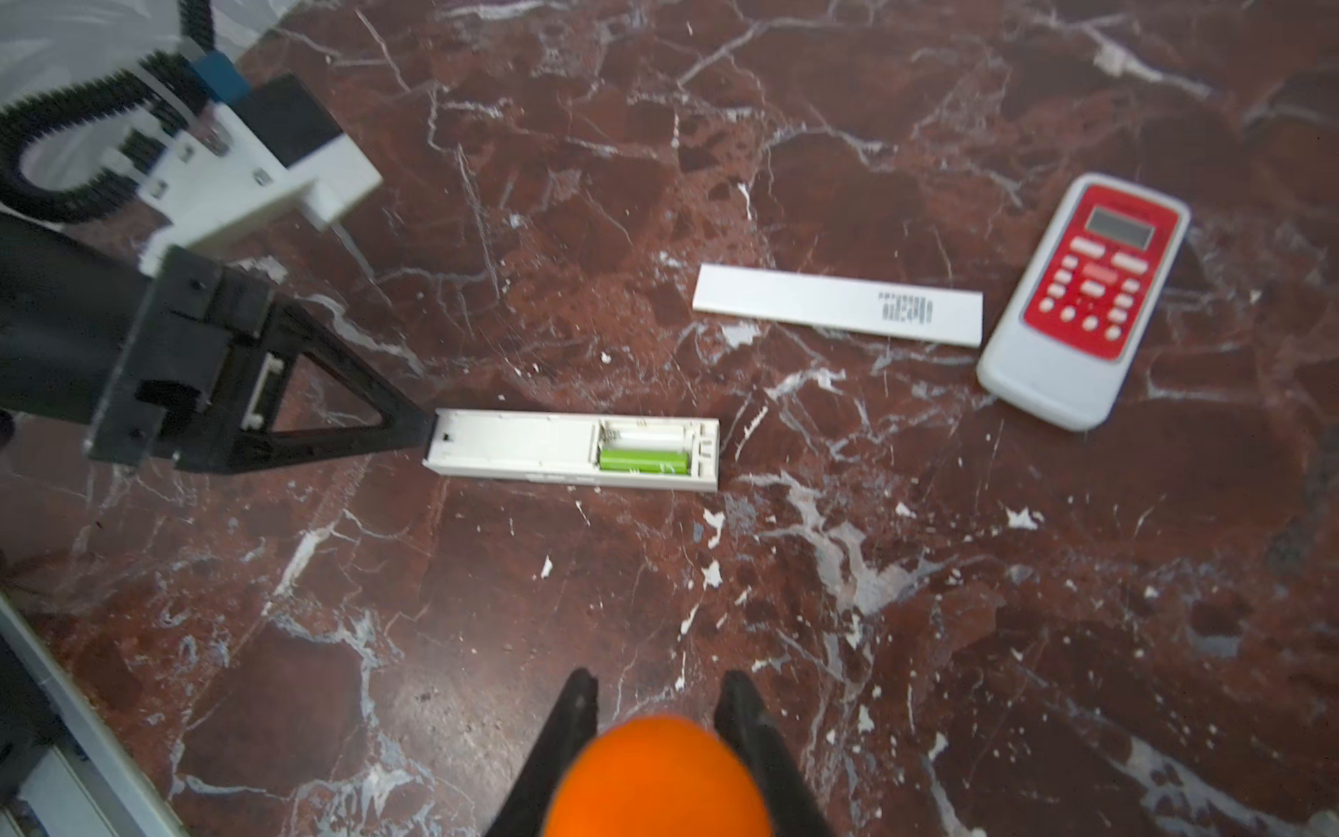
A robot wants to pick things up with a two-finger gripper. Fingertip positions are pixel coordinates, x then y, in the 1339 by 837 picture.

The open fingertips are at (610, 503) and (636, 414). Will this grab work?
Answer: Yes

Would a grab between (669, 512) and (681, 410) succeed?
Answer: No

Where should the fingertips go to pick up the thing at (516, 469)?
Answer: [[566, 505], [581, 407]]

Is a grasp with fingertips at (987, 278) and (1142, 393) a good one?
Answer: Yes

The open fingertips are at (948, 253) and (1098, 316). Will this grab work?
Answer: No

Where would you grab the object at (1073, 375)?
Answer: [[997, 271], [1158, 335]]

